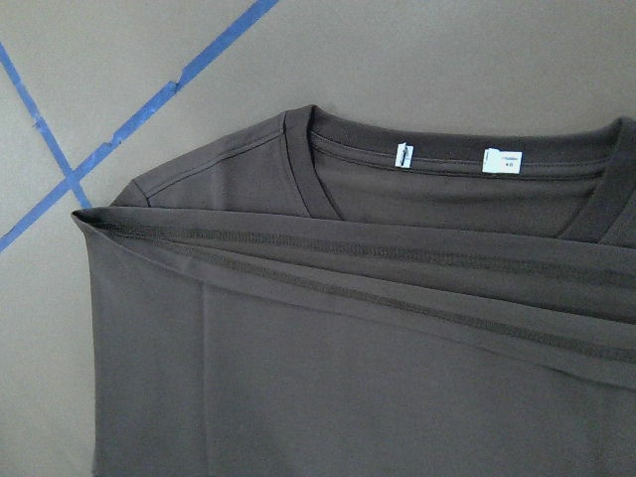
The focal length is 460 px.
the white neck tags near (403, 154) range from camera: 27 centimeters
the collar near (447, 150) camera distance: 26 centimeters
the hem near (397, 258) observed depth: 28 centimeters
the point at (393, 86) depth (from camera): 27 centimeters
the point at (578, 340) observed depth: 25 centimeters
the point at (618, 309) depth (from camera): 24 centimeters
